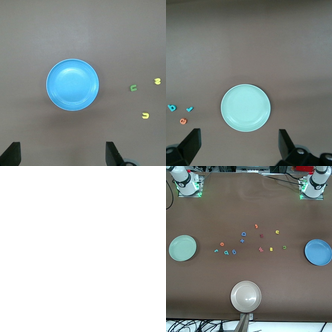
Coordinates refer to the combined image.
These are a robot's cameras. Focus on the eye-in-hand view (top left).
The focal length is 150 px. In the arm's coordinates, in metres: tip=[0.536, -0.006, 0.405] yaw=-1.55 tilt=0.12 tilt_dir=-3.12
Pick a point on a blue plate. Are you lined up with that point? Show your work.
Blue plate: pixel (72, 84)
Going straight down, the gripper lands at: (69, 84)
Error right in the picture ≈ 0.009 m
Error up in the picture ≈ -0.001 m
Picture right, in the arm's axes = (cos(yaw), sin(yaw)) = (cos(-1.55), sin(-1.55)) = (0.021, -1.000)
Picture up, in the arm's axes = (-sin(yaw), cos(yaw)) = (1.000, 0.021)
Move = error right · picture right + error up · picture up = 0.009 · (0.021, -1.000) + (-0.001) · (1.000, 0.021) = (-0.001, -0.009) m
New position = tip + move = (0.536, -0.006) + (-0.001, -0.009) = (0.535, -0.015) m
Length of the move = √((-0.001)² + (-0.009)²) = 0.009 m
Lined up (within 0.02 m)? 0.009 < 0.02, so yes
